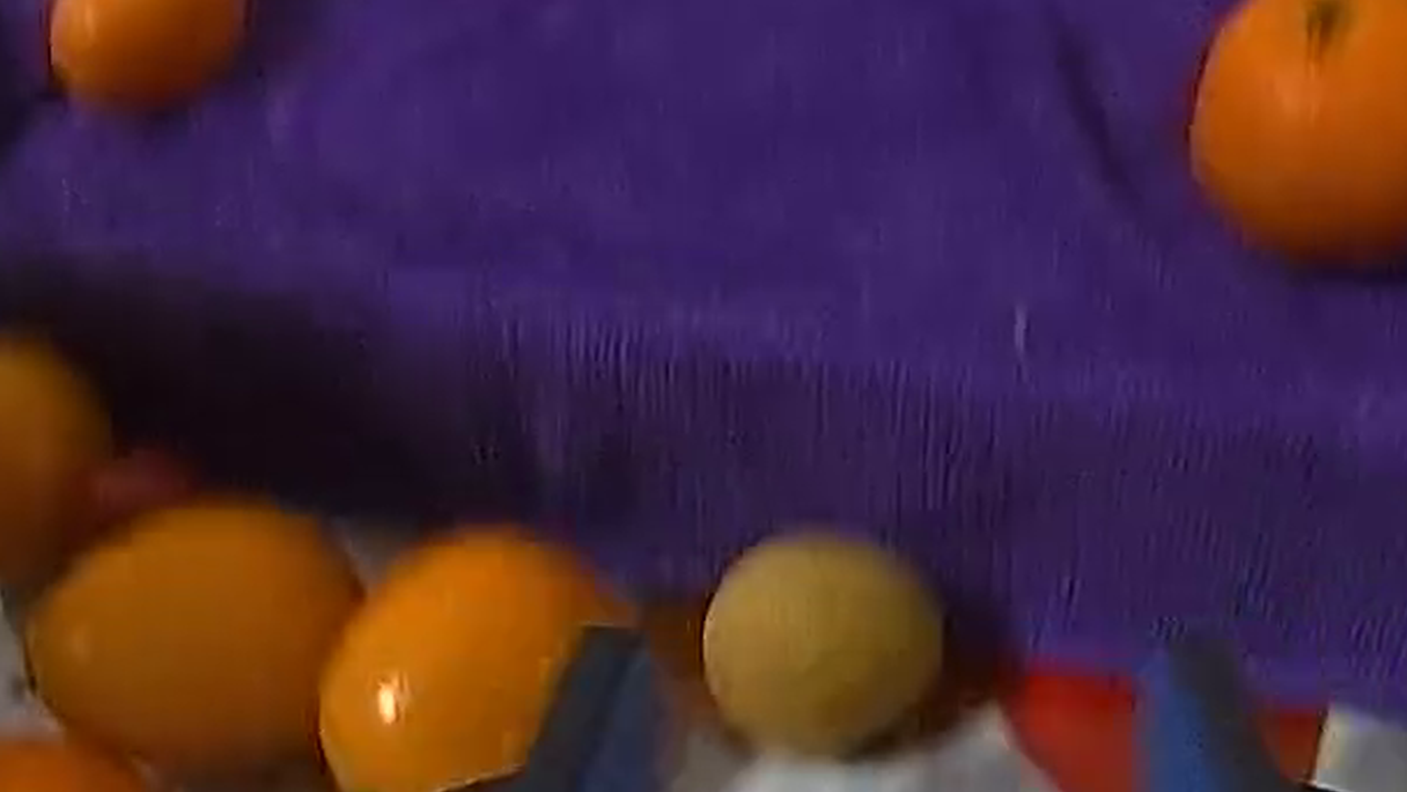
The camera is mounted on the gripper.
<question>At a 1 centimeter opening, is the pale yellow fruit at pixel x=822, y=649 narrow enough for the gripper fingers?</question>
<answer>No</answer>
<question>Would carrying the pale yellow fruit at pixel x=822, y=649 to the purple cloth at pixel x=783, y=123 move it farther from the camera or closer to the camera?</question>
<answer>farther</answer>
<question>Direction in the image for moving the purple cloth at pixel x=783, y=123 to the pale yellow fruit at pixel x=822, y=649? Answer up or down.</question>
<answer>down</answer>
